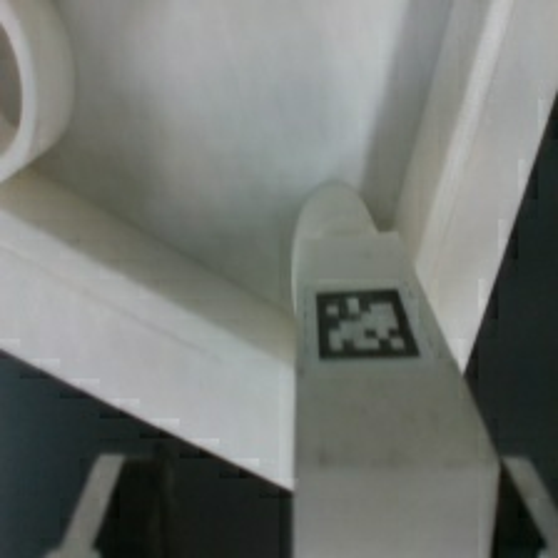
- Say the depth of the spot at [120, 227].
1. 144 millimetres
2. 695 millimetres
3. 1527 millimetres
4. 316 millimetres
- 1
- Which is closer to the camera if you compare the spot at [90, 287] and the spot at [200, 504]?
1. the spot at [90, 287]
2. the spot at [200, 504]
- 1
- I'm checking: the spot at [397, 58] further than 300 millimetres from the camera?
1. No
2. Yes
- 1
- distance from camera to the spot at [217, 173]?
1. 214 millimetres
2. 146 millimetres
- 2
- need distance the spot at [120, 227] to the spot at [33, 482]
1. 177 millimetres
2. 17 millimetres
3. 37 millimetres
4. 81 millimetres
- 4
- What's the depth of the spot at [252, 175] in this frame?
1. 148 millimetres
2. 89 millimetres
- 1
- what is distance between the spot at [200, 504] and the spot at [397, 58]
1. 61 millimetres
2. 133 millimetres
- 2
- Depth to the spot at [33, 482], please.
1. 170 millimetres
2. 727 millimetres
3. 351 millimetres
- 1
